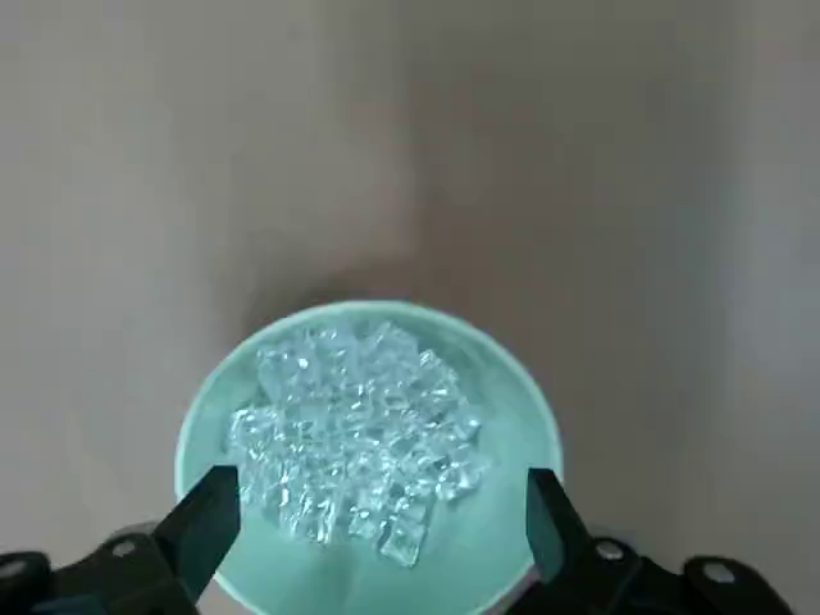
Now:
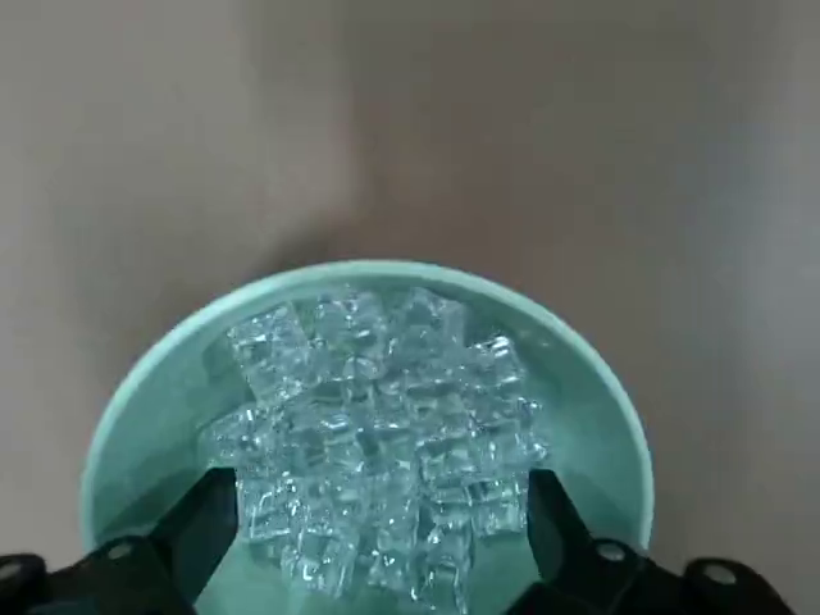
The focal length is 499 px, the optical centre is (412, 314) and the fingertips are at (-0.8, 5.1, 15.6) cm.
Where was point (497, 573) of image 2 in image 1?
[453, 532]
